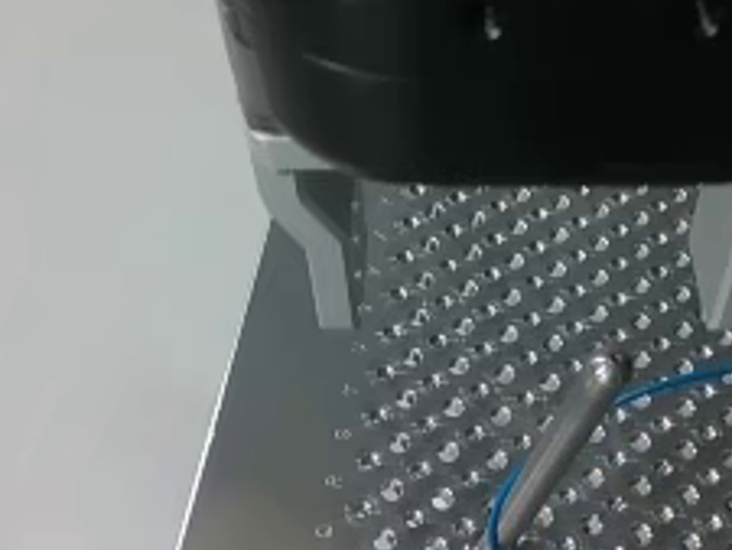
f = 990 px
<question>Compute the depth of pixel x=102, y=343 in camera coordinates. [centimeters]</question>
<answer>around 41.3 centimetres</answer>
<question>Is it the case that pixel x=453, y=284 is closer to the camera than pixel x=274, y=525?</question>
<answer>no</answer>
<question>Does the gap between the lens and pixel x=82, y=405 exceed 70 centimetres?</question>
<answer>no</answer>
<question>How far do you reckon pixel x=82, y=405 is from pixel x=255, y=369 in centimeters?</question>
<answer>around 6.6 centimetres</answer>
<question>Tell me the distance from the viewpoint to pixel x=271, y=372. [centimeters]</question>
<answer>around 40.7 centimetres</answer>
